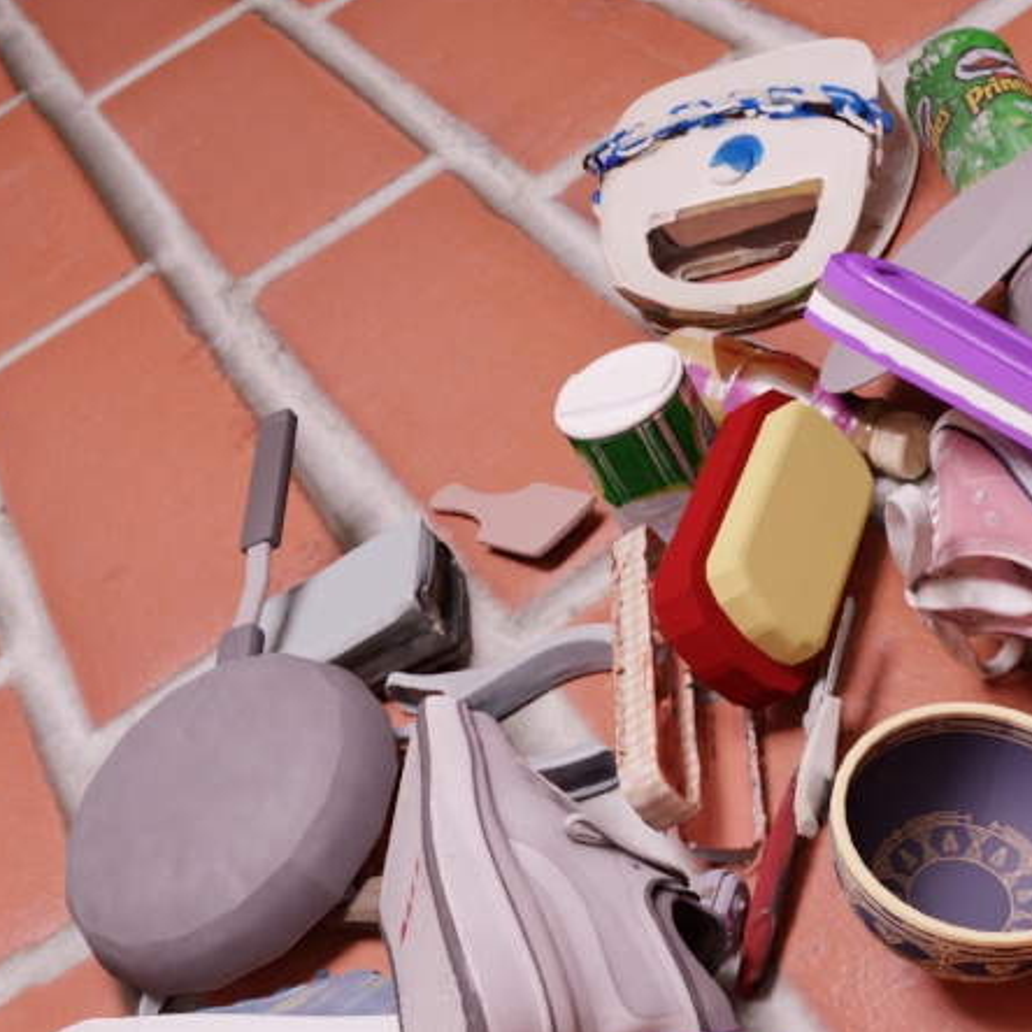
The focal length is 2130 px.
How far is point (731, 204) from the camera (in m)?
1.234
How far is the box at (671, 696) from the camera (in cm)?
96.6
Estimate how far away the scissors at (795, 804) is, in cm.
88.9
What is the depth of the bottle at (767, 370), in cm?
110.8
